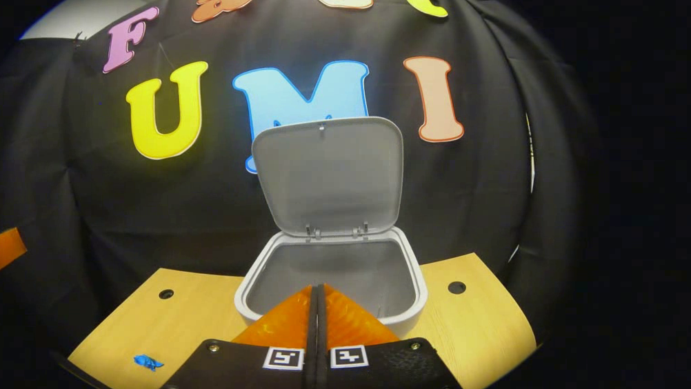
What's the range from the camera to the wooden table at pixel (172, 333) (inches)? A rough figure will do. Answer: Maybe 11 inches.
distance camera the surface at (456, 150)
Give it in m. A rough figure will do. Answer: 0.57 metres from the camera.
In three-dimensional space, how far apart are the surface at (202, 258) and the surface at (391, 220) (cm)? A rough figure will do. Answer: I'd say 57 centimetres.
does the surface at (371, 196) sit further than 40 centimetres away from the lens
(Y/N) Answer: N
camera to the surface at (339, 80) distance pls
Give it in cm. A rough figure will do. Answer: Around 46 centimetres.
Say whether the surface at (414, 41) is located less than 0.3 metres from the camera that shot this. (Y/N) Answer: N
